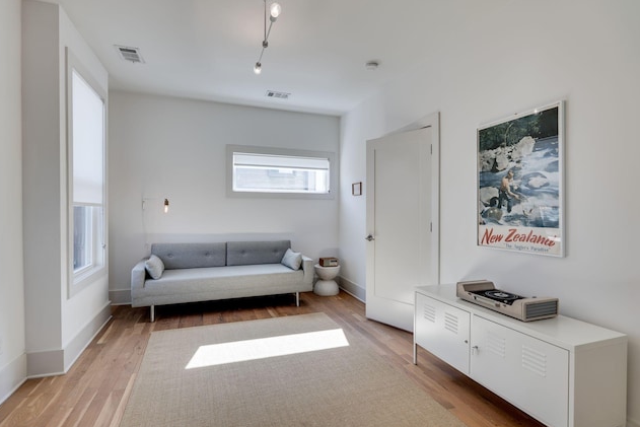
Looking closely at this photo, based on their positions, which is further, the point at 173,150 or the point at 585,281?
the point at 173,150

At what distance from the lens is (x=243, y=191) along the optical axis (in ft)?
15.6

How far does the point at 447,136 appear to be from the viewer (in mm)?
2957

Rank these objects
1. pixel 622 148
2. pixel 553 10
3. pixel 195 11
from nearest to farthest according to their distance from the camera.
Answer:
pixel 622 148 → pixel 553 10 → pixel 195 11

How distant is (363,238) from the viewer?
4465 mm

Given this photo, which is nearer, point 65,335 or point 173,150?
point 65,335

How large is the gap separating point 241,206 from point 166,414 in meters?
3.09

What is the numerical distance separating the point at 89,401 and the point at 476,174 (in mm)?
3228

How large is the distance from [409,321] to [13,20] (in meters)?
4.10

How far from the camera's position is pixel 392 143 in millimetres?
3551

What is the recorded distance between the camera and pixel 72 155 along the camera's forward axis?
2676mm

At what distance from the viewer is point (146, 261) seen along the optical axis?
12.3 feet

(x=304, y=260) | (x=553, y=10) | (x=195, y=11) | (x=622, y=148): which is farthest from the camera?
(x=304, y=260)

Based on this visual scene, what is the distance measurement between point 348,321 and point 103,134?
137 inches

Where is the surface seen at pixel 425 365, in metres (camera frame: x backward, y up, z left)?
(-2.60, -1.23, -0.85)

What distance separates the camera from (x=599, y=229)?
181cm

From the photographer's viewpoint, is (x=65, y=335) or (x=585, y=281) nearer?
(x=585, y=281)

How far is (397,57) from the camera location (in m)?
3.17

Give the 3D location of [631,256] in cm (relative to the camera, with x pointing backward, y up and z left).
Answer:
(-168, -22, -163)

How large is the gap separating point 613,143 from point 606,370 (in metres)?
1.19

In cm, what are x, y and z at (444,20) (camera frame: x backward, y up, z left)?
(-256, 153, -99)

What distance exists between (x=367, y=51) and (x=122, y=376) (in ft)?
11.3

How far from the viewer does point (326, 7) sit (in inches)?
94.5
